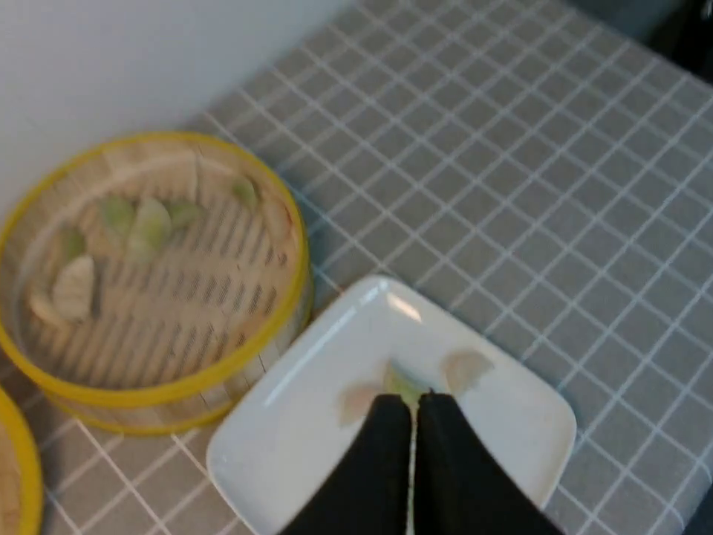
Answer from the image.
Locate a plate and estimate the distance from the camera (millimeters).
(278, 446), 549 mm
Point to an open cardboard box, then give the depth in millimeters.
Not in frame
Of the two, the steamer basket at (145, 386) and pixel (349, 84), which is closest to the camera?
The steamer basket at (145, 386)
